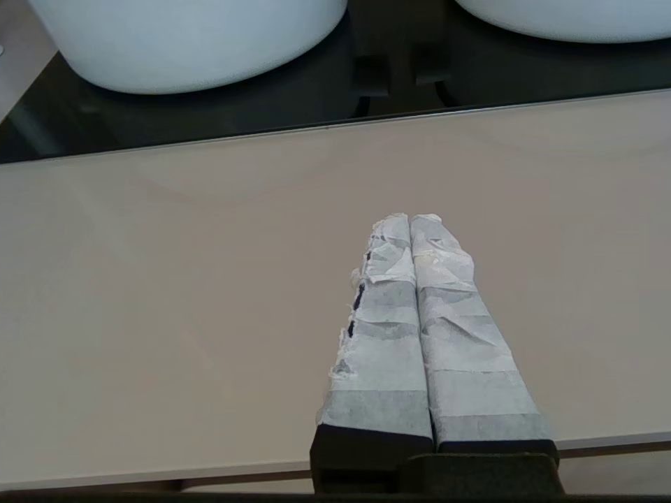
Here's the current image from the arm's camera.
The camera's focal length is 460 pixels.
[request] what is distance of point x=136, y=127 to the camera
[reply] 43.5 cm
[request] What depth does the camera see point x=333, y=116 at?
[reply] 40.3 cm
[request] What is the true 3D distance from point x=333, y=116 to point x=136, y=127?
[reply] 18.3 cm
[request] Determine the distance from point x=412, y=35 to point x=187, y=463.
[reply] 44.0 cm
